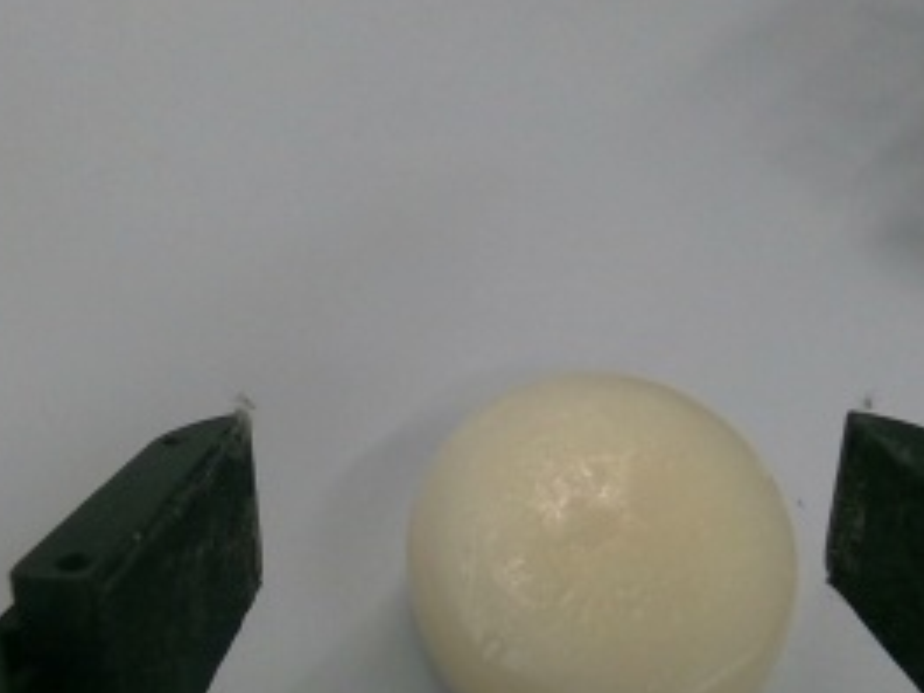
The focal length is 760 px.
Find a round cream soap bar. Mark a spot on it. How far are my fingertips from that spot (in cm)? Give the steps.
Where the fingertips would meet: pixel (530, 463), depth ~ 11.4 cm
Round cream soap bar: pixel (603, 544), depth ~ 12.3 cm
Ahead = object depth - fingertip depth = 12.3 - 11.4 = 0.9 cm
Right of the fingertips ~ 1.3 cm
Down from the fingertips ~ 1.4 cm
Distance = sqrt(ahead**2 + right**2 + down**2) = sqrt(0.9**2 + 1.3**2 + 1.4**2) = 2.1 cm
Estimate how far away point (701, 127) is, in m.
0.235
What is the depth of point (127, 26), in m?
0.247
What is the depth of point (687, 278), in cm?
20.2
